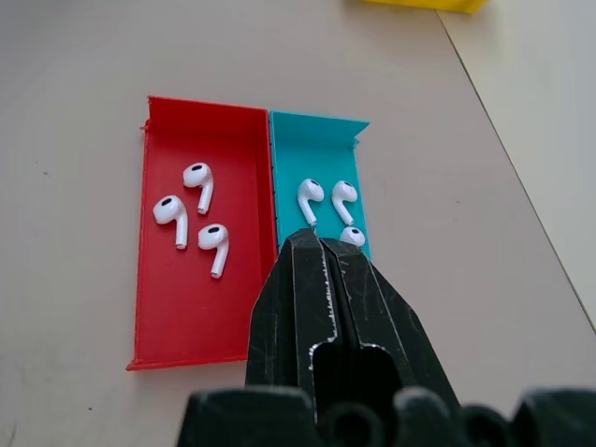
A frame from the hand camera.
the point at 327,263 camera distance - 7.4 cm
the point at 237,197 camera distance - 23.6 cm
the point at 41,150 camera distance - 21.4 cm
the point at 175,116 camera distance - 22.5 cm
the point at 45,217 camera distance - 20.3 cm
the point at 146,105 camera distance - 24.4 cm
